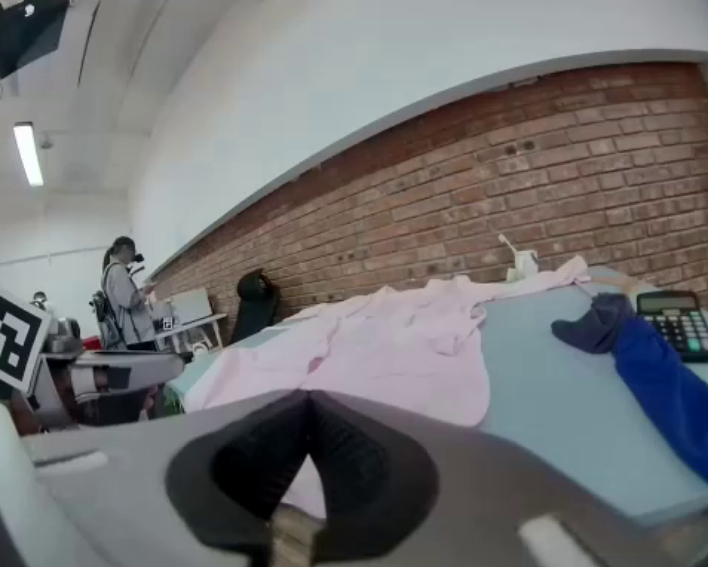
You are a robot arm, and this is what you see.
Q: What is the depth value of pixel (235,128)? No need to be exact.
A: 1045 mm
Q: What is the depth value of pixel (147,226)? No need to be exact.
A: 2089 mm
Q: What is the depth value of pixel (107,254)? No need to be exact.
A: 1072 mm
Q: What is the depth value of pixel (294,348)? No need to be exact.
A: 536 mm
